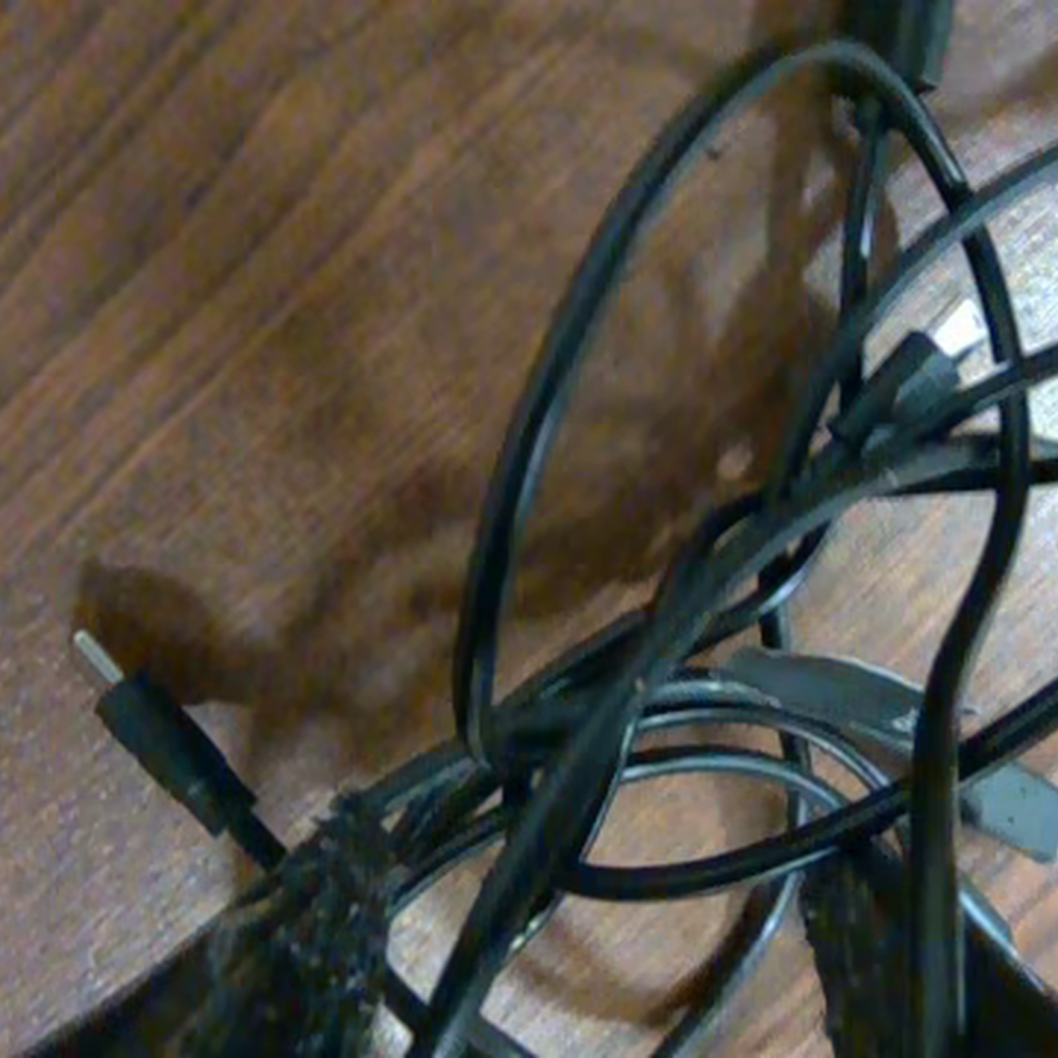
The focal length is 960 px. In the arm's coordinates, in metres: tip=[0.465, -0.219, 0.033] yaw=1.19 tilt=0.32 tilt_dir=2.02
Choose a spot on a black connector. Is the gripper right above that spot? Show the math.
Black connector: pixel (154, 724)
Where the gripper would land: (571, 758)
Gap right in the image ≈ -0.050 m
Gap up in the image ≈ 0.005 m
Image right, in the arm's axes = (cos(yaw), sin(yaw)) = (cos(1.19), sin(1.19)) = (0.372, 0.928)
Image up, in the arm's axes = (-sin(yaw), cos(yaw)) = (-0.928, 0.372)
Move = gap right × image right + gap up × image up = -0.050 × (0.372, 0.928) + 0.005 × (-0.928, 0.372) = (-0.023, -0.045) m
Goal = tip + move = (0.465, -0.219) + (-0.023, -0.045) = (0.442, -0.264) m
Distance to move = √((-0.023)² + (-0.045)²) = 0.051 m
Lined up (within 0.02 m)? 0.051 ≥ 0.02, so no
